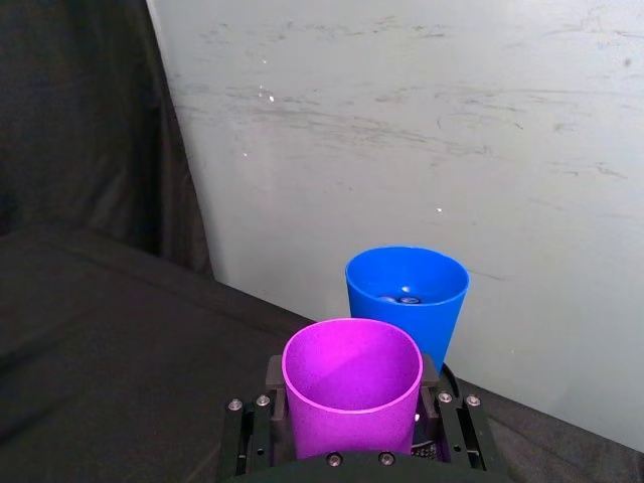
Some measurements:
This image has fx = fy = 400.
Operator: Where in the image do you see the blue cup, and how far from the camera (in inches)?
Robot: (408, 286), 9 inches
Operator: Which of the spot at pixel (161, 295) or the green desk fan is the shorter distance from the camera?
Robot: No green desk fan in this image
Operator: From the camera's point of view, is the spot at pixel (361, 272) or the spot at pixel (470, 250) farther away?
Robot: The spot at pixel (470, 250)
Operator: Depth reading at the spot at pixel (239, 442)? No need to be exact.
Robot: ~5 inches
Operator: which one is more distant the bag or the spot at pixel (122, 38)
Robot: Not in view
